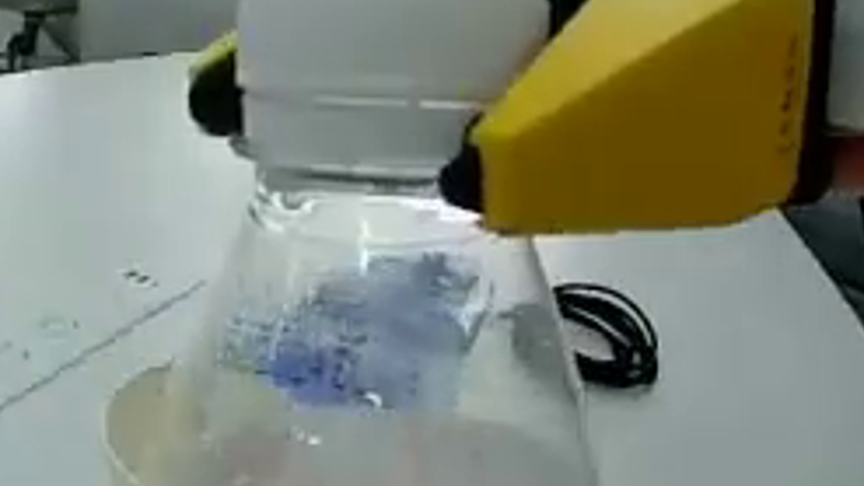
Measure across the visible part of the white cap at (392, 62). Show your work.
Actual size ≈ 2.8 cm
Opposite edges: (239, 62), (526, 62)
Apparent size = 526 - 239 = 287 px
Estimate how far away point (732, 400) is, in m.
0.469
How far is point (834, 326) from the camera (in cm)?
65.8
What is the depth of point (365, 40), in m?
0.065
